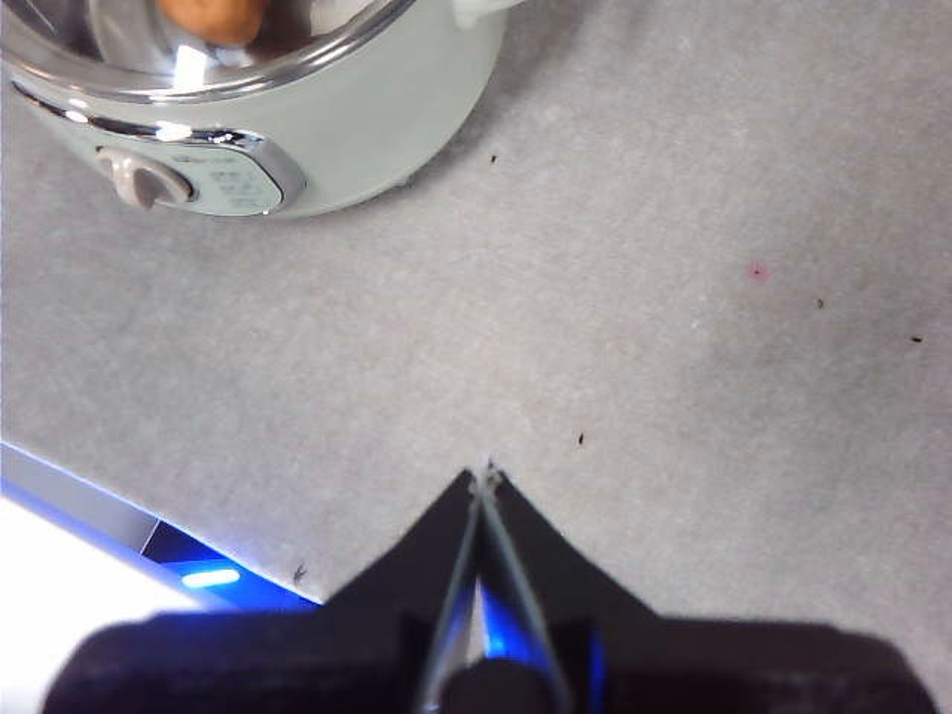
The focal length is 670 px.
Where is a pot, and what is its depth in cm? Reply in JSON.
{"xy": [296, 127], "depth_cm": 27.7}
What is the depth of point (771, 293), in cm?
37.2
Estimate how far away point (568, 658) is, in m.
0.066
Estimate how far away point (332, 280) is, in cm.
38.1
